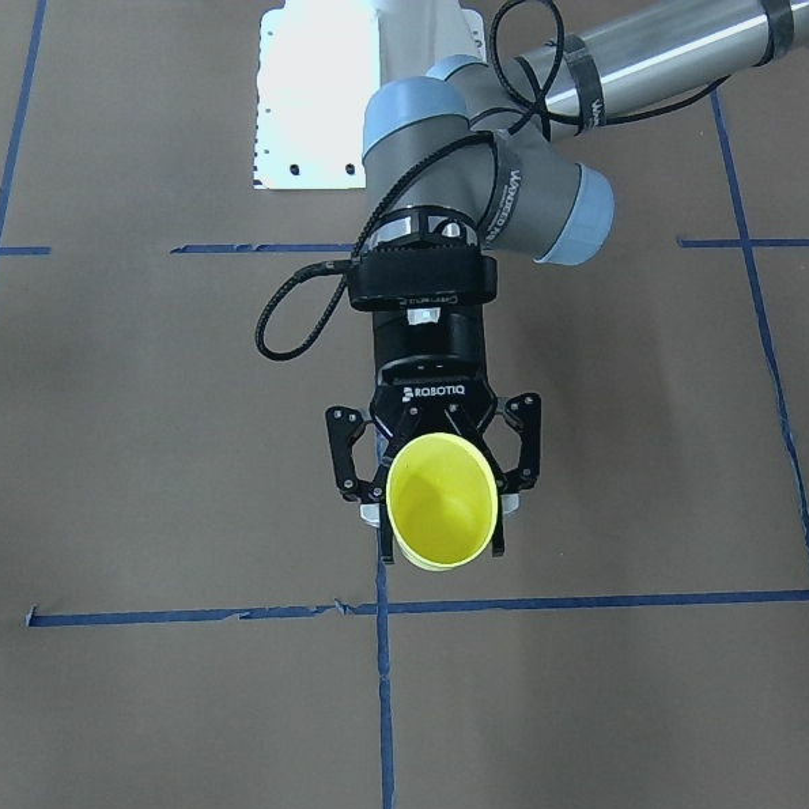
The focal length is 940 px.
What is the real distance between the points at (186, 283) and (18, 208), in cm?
21.1
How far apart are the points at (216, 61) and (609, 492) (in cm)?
68.9
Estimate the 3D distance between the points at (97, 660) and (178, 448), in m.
0.209
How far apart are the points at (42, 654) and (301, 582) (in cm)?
22.7
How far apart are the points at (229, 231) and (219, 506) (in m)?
0.321
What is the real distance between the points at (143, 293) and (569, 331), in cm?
43.8
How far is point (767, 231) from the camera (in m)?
1.024
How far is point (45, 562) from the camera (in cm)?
84.2
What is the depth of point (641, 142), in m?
1.074
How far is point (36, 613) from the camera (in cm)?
81.8
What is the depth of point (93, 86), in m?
1.070
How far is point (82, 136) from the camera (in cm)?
103.7
